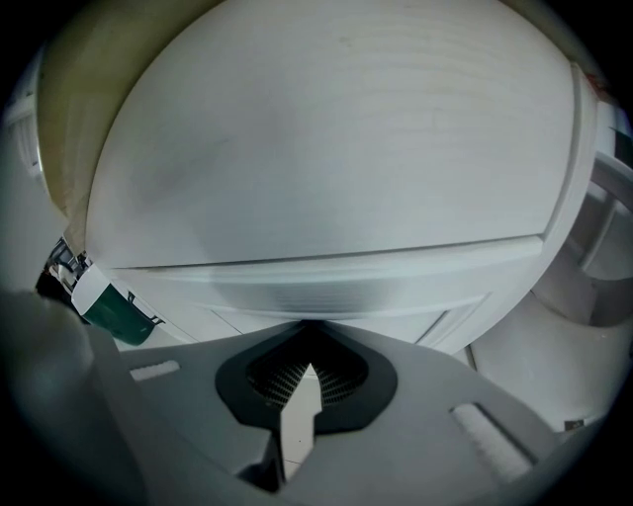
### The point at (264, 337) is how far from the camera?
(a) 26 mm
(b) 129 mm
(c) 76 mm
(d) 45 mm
c

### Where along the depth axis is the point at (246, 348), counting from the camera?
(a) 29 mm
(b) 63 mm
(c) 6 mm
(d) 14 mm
b

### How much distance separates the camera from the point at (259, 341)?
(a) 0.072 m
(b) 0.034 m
a

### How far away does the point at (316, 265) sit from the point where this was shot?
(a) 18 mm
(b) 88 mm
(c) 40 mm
b

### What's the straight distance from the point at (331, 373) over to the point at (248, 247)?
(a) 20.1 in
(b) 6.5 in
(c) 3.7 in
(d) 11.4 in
c

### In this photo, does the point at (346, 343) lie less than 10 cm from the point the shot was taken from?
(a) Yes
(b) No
a

